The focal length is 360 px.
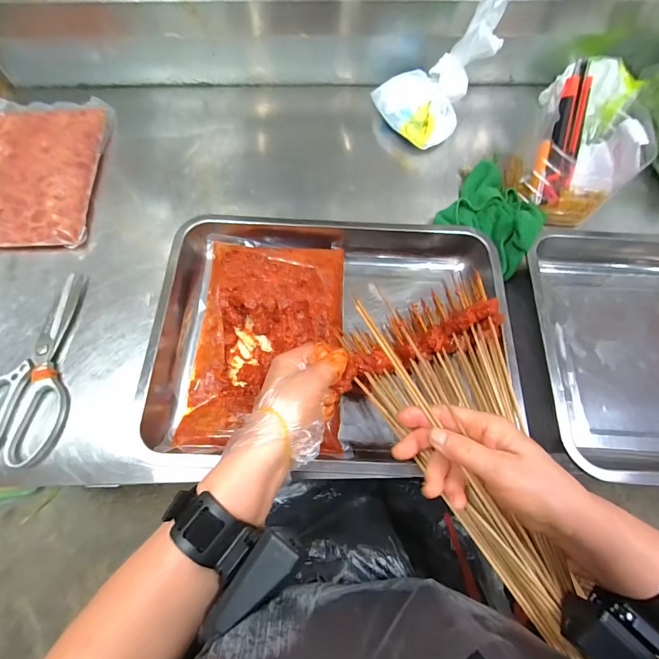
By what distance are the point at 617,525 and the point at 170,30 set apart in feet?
2.44

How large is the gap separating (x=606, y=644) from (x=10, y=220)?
729 mm

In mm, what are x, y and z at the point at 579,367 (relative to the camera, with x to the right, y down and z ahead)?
(301, 46, 431)

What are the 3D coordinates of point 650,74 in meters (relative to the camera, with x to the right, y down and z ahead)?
(0.526, -0.418, 0.586)

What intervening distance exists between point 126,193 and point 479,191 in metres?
0.50

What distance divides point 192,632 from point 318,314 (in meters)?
0.29

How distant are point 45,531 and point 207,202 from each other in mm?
1029

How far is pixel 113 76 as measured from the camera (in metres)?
0.60

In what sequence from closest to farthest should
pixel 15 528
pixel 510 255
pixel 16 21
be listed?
pixel 510 255, pixel 16 21, pixel 15 528

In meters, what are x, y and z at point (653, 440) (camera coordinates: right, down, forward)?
(0.358, 0.122, 0.395)

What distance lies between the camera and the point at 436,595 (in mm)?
248

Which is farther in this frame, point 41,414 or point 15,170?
point 15,170

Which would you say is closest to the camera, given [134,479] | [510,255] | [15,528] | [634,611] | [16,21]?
[634,611]

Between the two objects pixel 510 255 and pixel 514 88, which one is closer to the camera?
pixel 510 255

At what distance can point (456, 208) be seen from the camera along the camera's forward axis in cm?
47.6

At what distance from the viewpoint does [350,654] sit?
0.623ft

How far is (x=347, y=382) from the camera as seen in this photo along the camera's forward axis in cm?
33.5

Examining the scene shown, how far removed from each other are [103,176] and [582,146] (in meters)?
0.68

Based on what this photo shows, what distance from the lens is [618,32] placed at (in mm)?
549

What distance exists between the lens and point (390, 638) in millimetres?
198

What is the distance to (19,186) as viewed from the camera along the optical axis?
480mm

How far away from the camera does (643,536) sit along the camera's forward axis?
23.6 centimetres

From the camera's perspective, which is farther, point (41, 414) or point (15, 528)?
point (15, 528)
